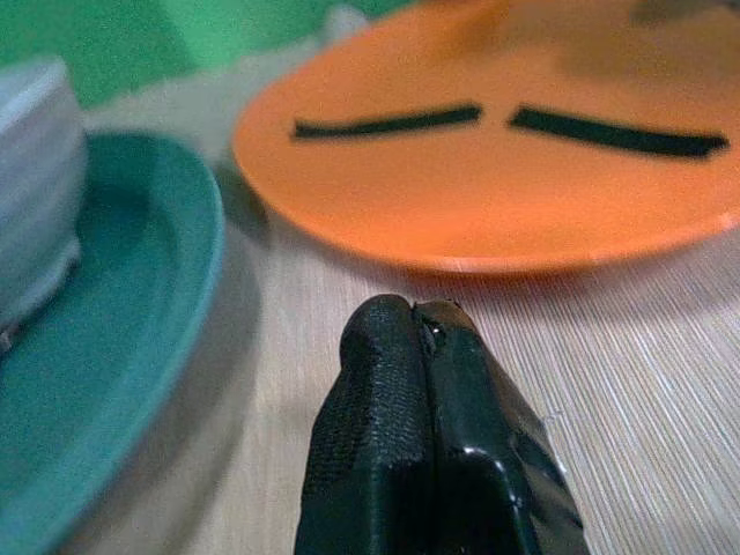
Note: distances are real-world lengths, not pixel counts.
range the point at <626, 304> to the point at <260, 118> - 189 mm
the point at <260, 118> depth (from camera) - 239 mm
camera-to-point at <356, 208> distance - 181 mm
